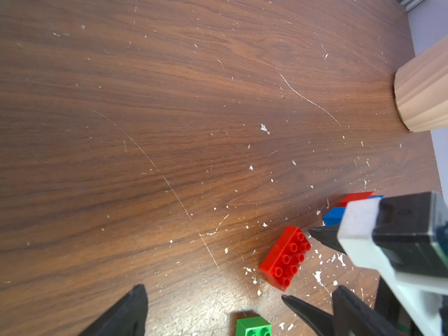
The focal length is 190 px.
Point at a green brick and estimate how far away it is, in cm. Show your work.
Position in the image: (253, 326)
Edge pixels: (236, 326), (271, 326)
Size in the image = 271 - 236 = 35 px
True size ≈ 3.6 cm
Distance = focal length × true size / size in the image = 190 × 3.6 / 35 = 19.5 cm
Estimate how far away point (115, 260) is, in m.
0.15
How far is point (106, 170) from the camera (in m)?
0.15
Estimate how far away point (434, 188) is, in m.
0.51
